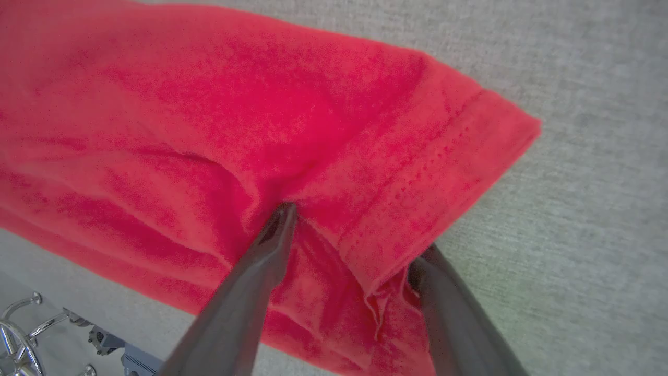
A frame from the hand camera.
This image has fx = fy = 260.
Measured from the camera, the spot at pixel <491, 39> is 0.076 metres away.
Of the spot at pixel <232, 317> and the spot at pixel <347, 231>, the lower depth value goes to the spot at pixel <232, 317>.
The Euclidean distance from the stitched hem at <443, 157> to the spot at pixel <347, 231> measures 0.040 metres.
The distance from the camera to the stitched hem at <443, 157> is 0.079 metres.
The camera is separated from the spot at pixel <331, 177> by 0.091 metres.
